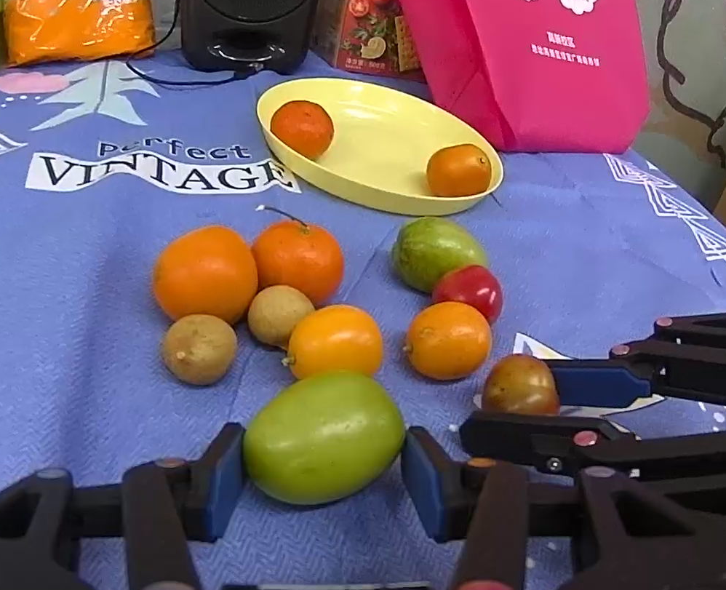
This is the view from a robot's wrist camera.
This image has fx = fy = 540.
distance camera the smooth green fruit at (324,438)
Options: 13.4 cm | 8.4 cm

13.4 cm

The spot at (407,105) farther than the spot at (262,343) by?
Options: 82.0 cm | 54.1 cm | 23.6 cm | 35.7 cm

23.6 cm

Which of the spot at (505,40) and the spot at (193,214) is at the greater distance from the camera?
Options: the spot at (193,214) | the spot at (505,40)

the spot at (505,40)

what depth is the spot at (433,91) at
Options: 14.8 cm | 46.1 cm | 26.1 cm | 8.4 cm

46.1 cm

